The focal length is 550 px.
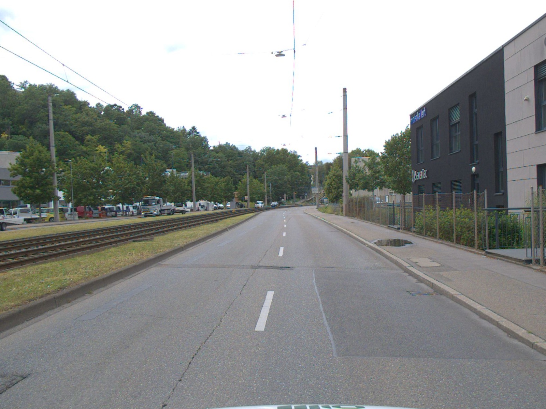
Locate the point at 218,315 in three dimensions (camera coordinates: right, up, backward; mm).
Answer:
(-741, -1446, -7547)

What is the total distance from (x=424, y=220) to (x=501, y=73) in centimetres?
717

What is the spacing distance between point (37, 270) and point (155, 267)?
2.53m

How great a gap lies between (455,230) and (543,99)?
549 centimetres

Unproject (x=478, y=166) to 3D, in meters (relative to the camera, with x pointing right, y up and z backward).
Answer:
(9.79, 1.70, -25.92)

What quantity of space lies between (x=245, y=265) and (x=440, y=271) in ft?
15.0

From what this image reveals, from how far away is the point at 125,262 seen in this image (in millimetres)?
13061

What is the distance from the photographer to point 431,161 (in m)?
34.7

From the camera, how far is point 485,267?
38.5 feet

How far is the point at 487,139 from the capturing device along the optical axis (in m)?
24.7

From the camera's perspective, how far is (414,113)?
38.8 m

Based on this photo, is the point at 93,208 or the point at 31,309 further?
the point at 93,208

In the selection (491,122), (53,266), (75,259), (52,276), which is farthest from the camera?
(491,122)

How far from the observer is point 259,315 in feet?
25.0

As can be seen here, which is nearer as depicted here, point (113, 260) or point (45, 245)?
point (113, 260)

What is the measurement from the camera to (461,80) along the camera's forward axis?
2807 centimetres

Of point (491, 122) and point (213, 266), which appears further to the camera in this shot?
point (491, 122)

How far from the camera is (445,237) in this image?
20658mm

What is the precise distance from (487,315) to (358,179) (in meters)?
40.6

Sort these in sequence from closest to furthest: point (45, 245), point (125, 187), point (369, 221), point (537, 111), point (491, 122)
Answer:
point (537, 111)
point (45, 245)
point (491, 122)
point (369, 221)
point (125, 187)

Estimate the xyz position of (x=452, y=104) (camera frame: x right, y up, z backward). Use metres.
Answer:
(9.82, 5.20, -29.78)

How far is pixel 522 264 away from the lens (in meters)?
11.7

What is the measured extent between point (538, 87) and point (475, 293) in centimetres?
1340
